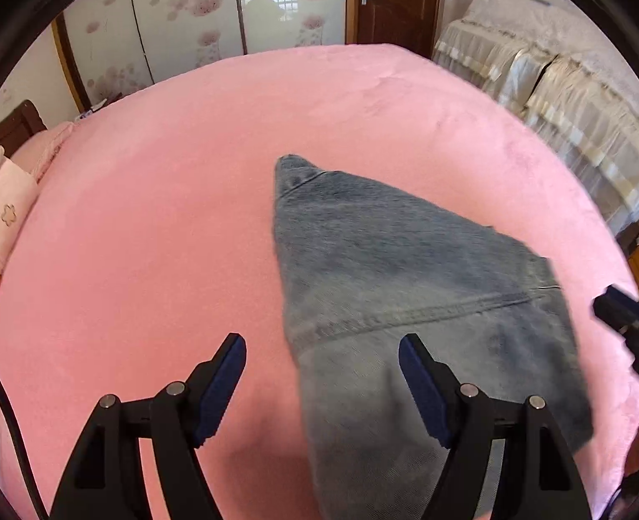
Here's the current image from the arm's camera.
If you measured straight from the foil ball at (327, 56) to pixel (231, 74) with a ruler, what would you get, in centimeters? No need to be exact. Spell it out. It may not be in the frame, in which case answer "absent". absent
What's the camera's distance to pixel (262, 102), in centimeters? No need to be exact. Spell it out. fifty-four centimetres
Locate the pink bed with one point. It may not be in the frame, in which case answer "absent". (153, 248)
